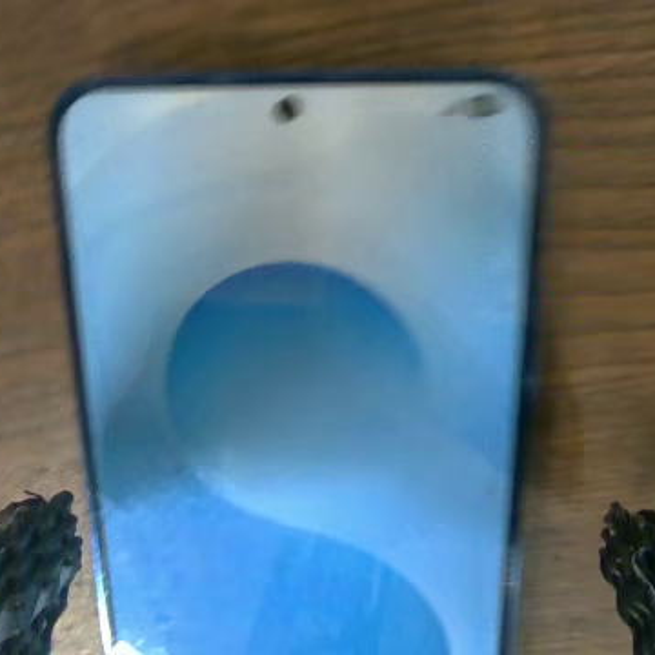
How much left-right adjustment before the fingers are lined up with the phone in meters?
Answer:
Left 0.007 metres
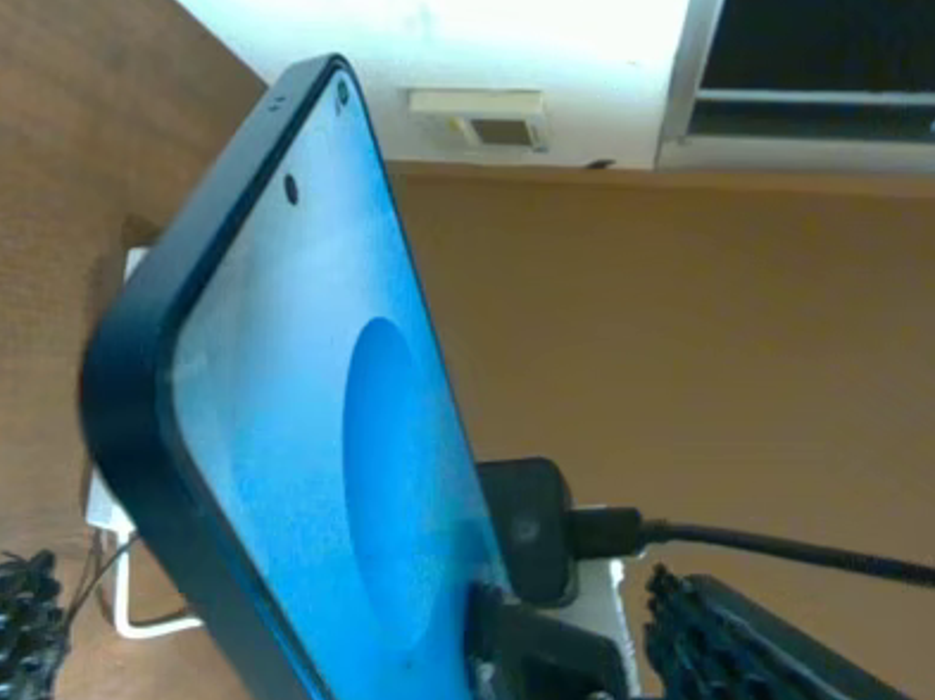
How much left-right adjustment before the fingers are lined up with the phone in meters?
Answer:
Left 0.008 metres
